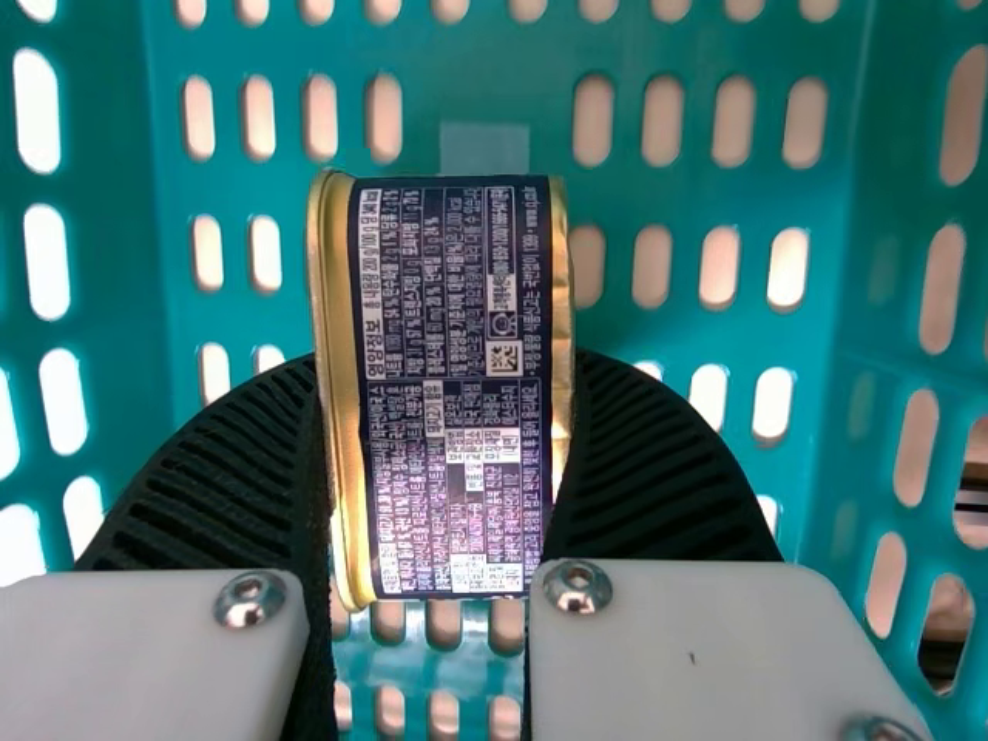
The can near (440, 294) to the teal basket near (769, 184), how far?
Close to 11 centimeters.
